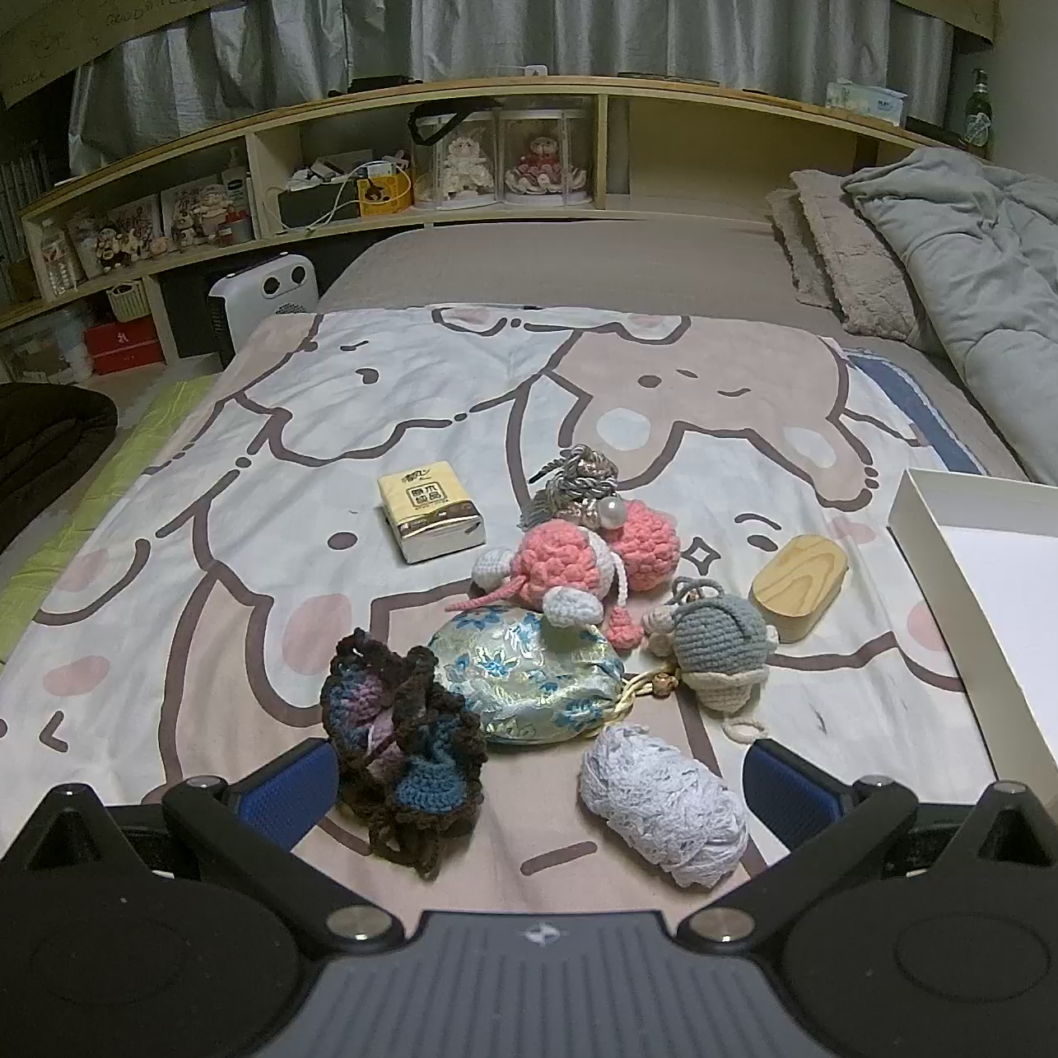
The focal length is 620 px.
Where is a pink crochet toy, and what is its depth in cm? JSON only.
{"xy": [575, 561], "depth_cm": 31.4}
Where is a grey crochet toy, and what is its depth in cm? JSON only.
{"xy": [715, 639], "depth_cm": 29.3}
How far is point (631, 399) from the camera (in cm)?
53.9
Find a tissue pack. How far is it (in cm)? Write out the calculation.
Position in the image: (431, 511)
Edge pixels: (388, 523), (472, 501)
Apparent size = sqrt((472 - 388)^2 + (523 - 501)^2) = 87 px
Physical size ≈ 5.6 cm
Distance from the camera = focal length * physical size / apparent size = 620 * 5.6 / 87 = 39.9 cm
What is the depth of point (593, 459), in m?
0.36
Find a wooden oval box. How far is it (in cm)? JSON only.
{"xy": [799, 585], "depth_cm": 35.4}
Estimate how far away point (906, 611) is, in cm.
35.8
